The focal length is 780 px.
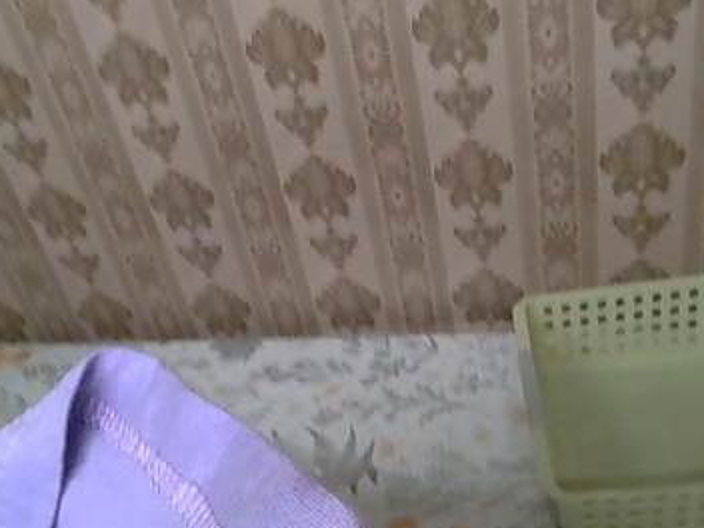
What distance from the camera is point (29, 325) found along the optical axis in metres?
0.902

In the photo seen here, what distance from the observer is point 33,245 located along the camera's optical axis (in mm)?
829

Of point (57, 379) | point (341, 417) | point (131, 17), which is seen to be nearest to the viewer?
point (131, 17)

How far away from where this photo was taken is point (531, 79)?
0.633m

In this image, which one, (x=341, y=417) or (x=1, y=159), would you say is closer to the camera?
(x=341, y=417)

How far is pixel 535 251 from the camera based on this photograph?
0.727 meters

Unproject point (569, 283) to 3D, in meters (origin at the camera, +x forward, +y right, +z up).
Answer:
(0.740, 0.205, -0.018)

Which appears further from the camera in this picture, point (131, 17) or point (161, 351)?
point (161, 351)

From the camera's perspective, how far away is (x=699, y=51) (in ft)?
1.960

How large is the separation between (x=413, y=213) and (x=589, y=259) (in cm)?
16.8

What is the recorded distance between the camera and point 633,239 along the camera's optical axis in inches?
27.66

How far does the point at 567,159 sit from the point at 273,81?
0.851 feet

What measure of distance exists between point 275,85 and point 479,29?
0.585 ft

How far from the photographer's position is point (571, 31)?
0.606 metres

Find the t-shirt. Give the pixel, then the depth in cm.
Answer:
(135,497), 15.1 cm

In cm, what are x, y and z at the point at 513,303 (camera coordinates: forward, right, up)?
(76.6, 15.7, -3.9)

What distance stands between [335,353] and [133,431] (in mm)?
627

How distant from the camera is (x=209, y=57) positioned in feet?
2.193
